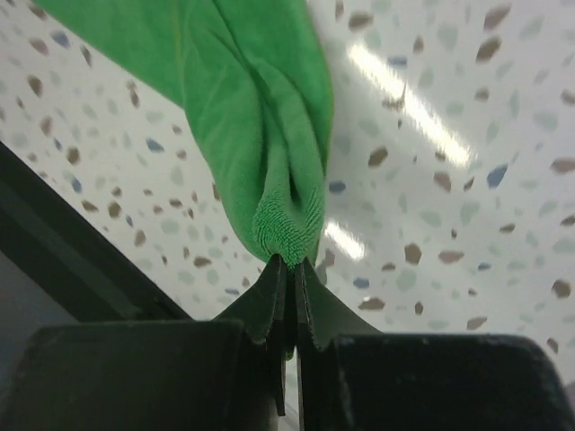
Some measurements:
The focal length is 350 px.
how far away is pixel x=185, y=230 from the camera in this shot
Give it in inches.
14.7 in.
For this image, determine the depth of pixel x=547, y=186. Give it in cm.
29.9 cm.
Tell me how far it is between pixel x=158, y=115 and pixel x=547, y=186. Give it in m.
0.360 m.
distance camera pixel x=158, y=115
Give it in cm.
34.4 cm.
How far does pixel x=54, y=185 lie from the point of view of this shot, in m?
0.387 m.
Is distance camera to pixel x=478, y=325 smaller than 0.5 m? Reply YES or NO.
YES.
